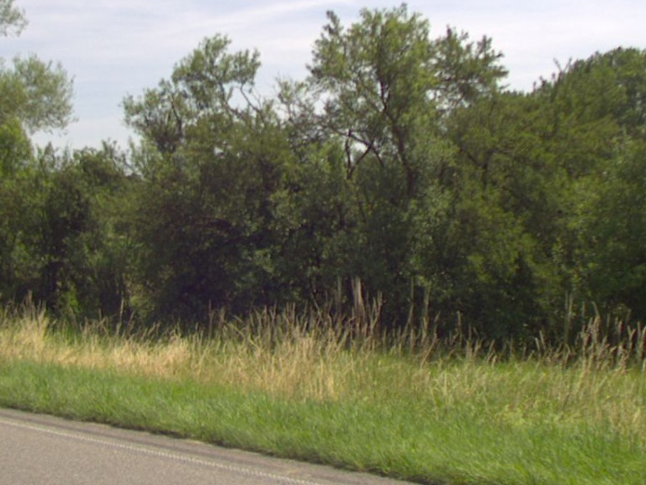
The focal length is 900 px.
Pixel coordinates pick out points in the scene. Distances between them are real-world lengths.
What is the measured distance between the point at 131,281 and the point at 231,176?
13.3ft

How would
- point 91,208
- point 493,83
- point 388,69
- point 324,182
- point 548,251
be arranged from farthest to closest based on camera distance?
point 91,208 > point 493,83 > point 324,182 > point 548,251 > point 388,69

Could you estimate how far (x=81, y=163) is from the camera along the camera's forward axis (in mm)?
22694

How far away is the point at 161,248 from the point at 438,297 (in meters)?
5.83

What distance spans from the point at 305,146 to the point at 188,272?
415 centimetres

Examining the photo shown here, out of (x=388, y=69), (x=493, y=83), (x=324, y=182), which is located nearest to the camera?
(x=388, y=69)

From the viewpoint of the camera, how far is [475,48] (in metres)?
20.8

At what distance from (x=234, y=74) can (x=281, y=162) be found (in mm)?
2124

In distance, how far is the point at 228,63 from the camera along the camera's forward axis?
71.1ft

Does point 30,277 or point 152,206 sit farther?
point 30,277

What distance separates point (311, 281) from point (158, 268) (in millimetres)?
3346

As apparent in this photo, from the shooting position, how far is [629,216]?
54.3 feet

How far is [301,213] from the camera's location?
1857cm

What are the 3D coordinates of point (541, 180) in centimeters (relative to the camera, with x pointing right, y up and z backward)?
(421, 118, -1847)

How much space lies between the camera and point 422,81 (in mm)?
16095

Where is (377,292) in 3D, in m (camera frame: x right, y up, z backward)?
(1.02, -0.96, -18.15)

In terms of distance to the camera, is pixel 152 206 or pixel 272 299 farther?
pixel 272 299

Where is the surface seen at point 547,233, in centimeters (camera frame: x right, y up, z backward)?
(407, 17, -1738)

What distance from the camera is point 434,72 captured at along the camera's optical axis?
1652cm

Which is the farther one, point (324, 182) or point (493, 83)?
point (493, 83)

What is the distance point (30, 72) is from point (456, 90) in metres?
21.9

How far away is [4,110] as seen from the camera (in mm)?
32949

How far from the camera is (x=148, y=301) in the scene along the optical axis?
760 inches
